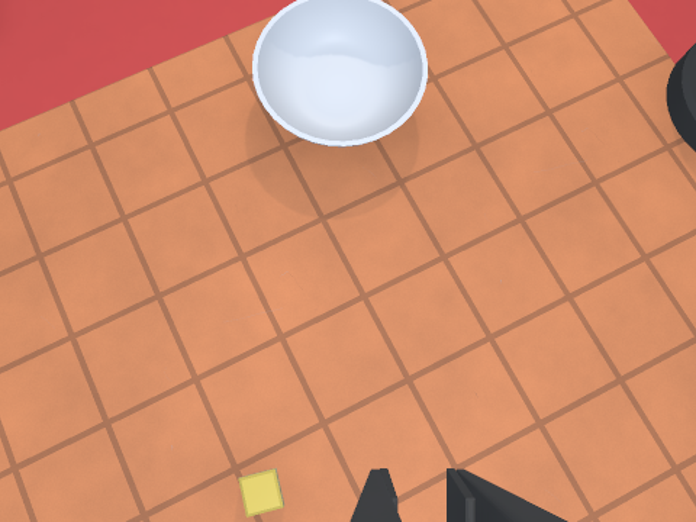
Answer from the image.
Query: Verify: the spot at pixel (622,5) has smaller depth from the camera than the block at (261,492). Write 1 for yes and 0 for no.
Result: 0
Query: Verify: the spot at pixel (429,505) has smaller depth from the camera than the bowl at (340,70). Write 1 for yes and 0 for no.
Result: 1
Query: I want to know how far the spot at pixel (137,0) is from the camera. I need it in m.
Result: Roughly 1.409 meters.
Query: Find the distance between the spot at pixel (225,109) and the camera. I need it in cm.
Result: Roughly 38.6 centimeters.
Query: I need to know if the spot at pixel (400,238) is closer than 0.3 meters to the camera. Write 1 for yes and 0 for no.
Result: 0
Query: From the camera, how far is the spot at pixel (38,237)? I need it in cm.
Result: Roughly 35.7 centimeters.
